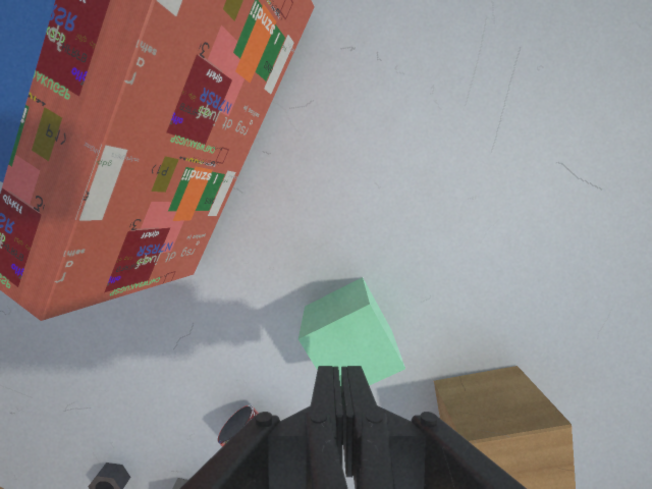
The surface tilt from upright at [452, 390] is 0°.
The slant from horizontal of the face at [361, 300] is 90°.
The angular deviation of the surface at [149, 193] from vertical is 15°.
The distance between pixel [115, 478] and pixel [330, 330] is 18.7 cm.
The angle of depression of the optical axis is 77°.
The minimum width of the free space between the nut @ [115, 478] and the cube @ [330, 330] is 16.4 cm.
